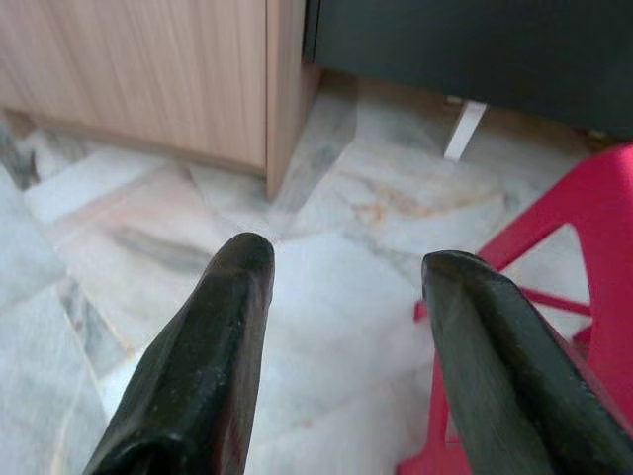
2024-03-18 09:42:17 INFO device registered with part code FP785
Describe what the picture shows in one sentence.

Two dark gripper fingers reach over a marble-patterned floor, with a pinkish-red plastic seat on the right and a wood-grain cabinet and a dark panel behind.

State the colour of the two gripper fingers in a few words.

Black or very dark

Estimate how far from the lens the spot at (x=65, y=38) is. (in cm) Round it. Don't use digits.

sixty-two centimetres

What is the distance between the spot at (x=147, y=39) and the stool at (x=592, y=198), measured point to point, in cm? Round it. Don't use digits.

sixty-one centimetres

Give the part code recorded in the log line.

The part code is FP785.

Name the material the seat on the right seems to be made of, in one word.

Plastic

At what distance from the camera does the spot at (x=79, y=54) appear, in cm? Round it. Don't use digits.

sixty-four centimetres

